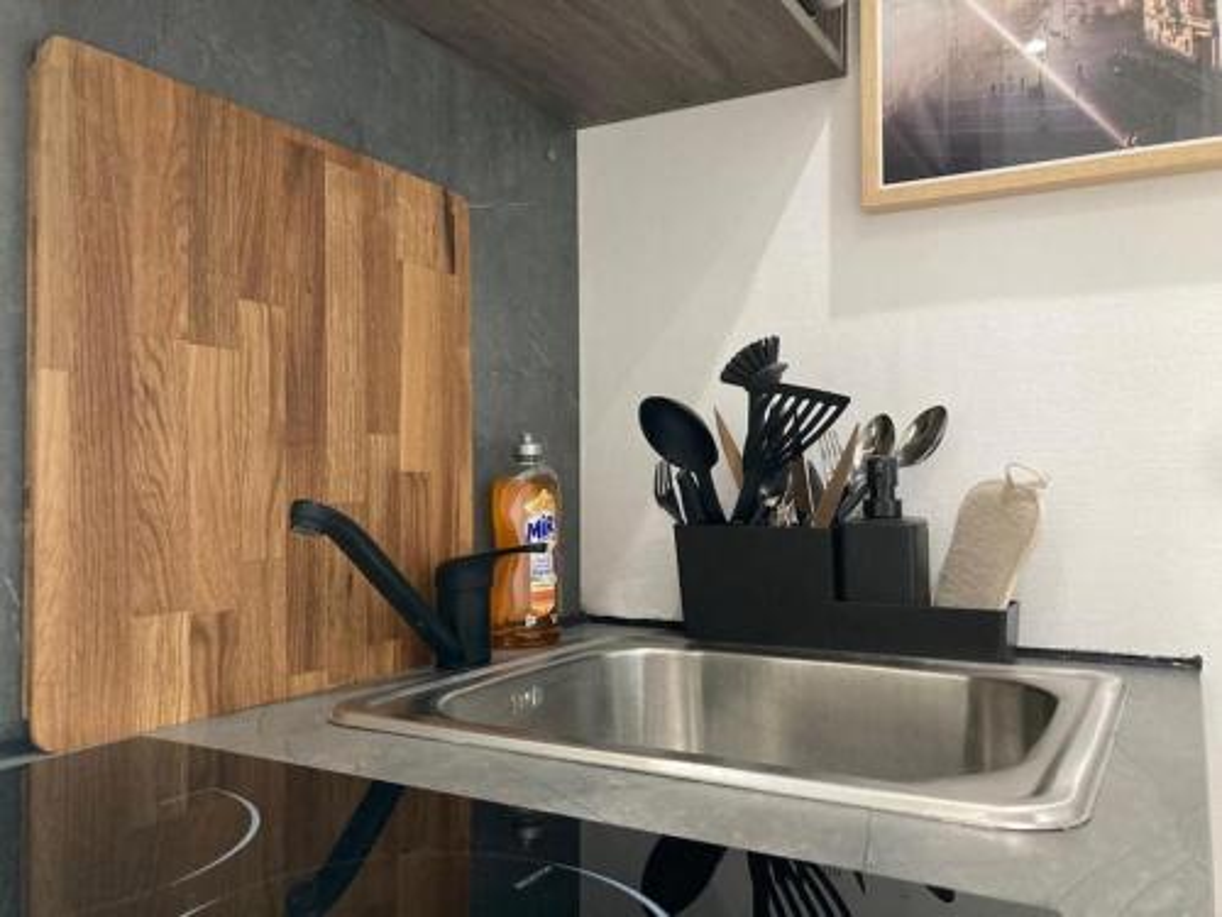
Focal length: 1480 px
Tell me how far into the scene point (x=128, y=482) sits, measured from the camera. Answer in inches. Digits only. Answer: 44.3
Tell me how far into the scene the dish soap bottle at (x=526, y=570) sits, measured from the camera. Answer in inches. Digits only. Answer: 57.8
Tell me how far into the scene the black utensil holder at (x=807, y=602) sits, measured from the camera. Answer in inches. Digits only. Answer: 55.1
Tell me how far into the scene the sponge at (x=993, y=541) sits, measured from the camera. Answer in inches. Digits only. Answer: 53.8
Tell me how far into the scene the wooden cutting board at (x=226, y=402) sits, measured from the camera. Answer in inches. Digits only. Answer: 47.2
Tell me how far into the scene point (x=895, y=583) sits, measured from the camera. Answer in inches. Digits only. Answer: 54.1
